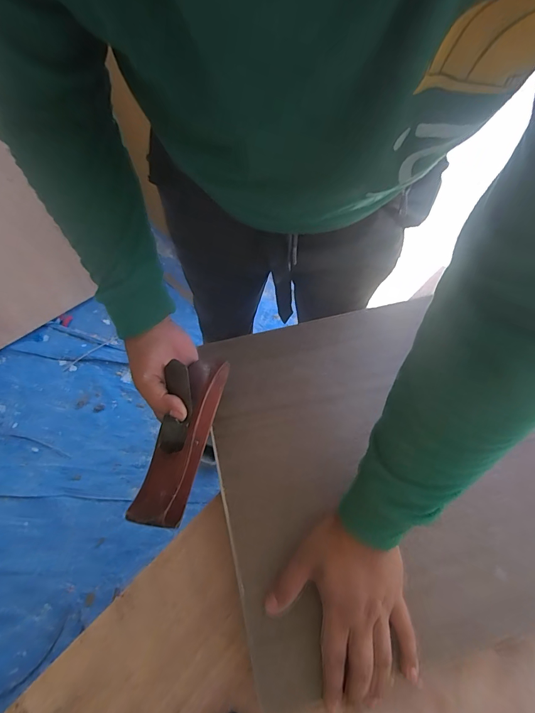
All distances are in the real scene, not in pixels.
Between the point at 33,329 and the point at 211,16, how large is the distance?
4.462 feet

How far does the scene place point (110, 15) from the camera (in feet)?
0.569

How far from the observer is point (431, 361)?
0.270 meters

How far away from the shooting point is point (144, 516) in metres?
0.341

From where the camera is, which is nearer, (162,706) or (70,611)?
(162,706)

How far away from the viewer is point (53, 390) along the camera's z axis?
1.142 meters

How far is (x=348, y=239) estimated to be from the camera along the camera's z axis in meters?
0.505

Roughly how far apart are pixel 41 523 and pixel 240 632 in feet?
2.820

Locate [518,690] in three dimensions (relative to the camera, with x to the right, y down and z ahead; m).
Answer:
(0.236, 0.314, 0.332)

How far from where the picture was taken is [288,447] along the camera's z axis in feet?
1.390

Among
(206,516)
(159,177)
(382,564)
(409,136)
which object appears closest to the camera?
(409,136)

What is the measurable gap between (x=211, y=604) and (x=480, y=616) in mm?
272

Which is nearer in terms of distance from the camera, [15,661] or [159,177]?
[159,177]

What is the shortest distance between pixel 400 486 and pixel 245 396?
22.1 cm

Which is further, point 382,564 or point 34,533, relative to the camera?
point 34,533

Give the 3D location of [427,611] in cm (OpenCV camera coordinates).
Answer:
(16.0, 25.5, 35.4)

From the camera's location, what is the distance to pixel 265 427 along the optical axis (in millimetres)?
436

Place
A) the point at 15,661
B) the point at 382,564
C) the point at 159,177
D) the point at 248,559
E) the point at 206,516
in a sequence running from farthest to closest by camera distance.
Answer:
1. the point at 15,661
2. the point at 159,177
3. the point at 206,516
4. the point at 248,559
5. the point at 382,564

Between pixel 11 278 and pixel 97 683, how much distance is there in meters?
1.250

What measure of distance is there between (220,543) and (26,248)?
1291 millimetres

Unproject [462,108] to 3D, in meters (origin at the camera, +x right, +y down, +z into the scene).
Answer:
(0.106, -0.134, 0.192)

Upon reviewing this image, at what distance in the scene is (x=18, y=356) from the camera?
119.1 centimetres

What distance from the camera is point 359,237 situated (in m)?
0.504
